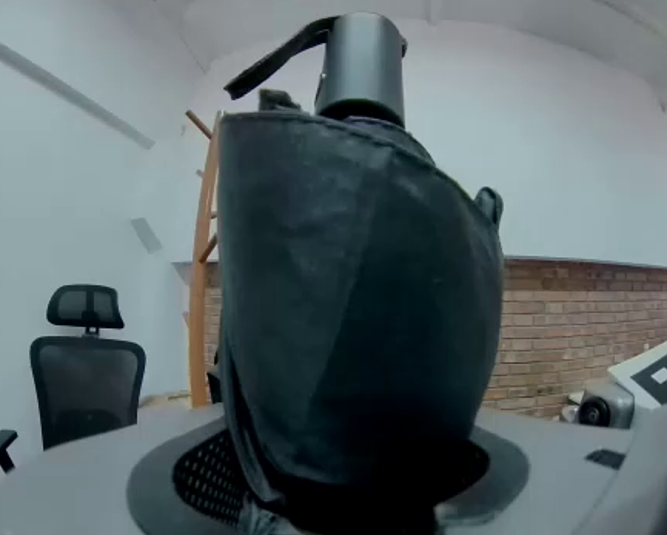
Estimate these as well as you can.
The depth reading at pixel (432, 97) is 40 inches.
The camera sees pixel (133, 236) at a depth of 39 inches.
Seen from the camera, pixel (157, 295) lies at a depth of 42 inches.
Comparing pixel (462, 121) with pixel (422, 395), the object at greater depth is pixel (462, 121).
